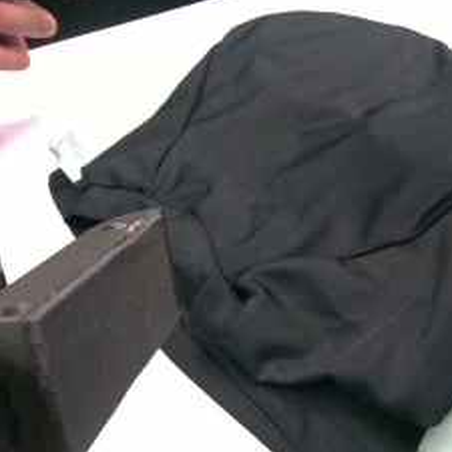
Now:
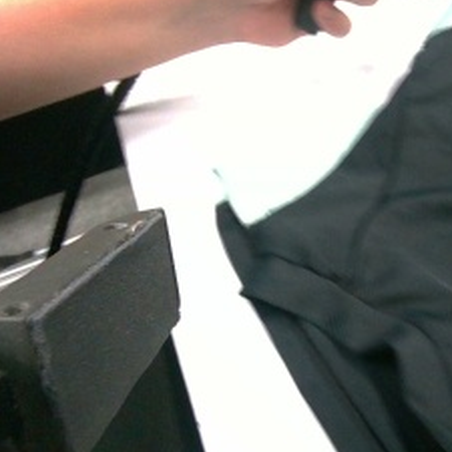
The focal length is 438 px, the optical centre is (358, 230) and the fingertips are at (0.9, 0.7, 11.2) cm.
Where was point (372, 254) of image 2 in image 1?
[172, 168]
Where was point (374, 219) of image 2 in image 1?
[176, 143]
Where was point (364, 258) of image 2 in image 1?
[166, 172]
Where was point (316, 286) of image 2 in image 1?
[124, 198]
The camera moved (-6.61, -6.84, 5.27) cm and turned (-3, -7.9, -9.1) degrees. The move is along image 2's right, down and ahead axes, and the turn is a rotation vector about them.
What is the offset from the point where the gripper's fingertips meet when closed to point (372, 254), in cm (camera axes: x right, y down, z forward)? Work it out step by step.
Same point in image 1: (172, 168)
Lens distortion: small
With the camera's turn undone = (172, 168) rotated by (3, 7.9, 9.1) degrees = (251, 125)
Parallax in y = 125 - 254 = -129 px
Pixels from centre = 125 - 230 = -105 px
Depth = (focal length * move down - pixels from centre * move ahead) / parallax = (438 * (-6.84) - (-105) * 5.27) / (-129) = (-2995.92 - (-553.35)) / (-129) = -2442.57 / (-129) = 18.9 cm
Right of the camera = (x - centre x) * depth / focal length = (372 - 358) * 18.9 / 438 = 0.6 cm
Down from the camera = (y - centre y) * depth / focal length = (254 - 230) * 18.9 / 438 = 1.0 cm
From the fingertips = (right, down, depth) - fingertips = (0.6, 1.0, 18.9) - (0.9, 0.7, 11.2) = (-0.3, 0.3, 7.7) cm
Between the fingers? no
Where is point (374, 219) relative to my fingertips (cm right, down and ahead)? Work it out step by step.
Same point in image 1: (176, 143)
Lens distortion: small
With the camera's turn undone = (176, 143) rotated by (3, 7.9, 9.1) degrees = (258, 101)
Parallax in y = 101 - 219 = -118 px
Pixels from centre = 101 - 230 = -129 px
Depth = (focal length * move down - pixels from centre * move ahead) / parallax = (438 * (-6.84) - (-129) * 5.27) / (-118) = (-2995.92 - (-679.83)) / (-118) = -2316.09 / (-118) = 19.6 cm
Right of the camera = (x - centre x) * depth / focal length = (374 - 358) * 19.6 / 438 = 0.7 cm
Down from the camera = (y - centre y) * depth / focal length = (219 - 230) * 19.6 / 438 = -0.5 cm
From the fingertips = (right, down, depth) - fingertips = (0.7, -0.5, 19.6) - (0.9, 0.7, 11.2) = (-0.2, -1.2, 8.4) cm
Between the fingers? no
